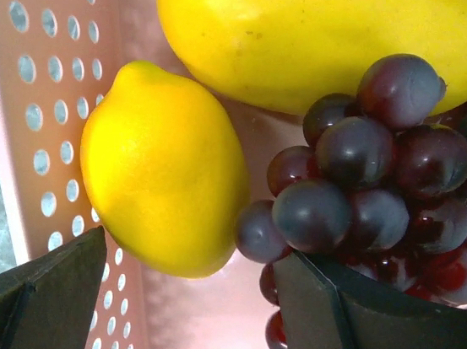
Ignoring sideways offset, the larger yellow fruit located at (279, 47) is ahead of the fingertips along the approach axis by 26 millimetres.
Aligning the TCP with the pink basket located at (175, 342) requires a shift to the left.
For alignment with the larger yellow fruit located at (279, 47), the direction of travel is right.
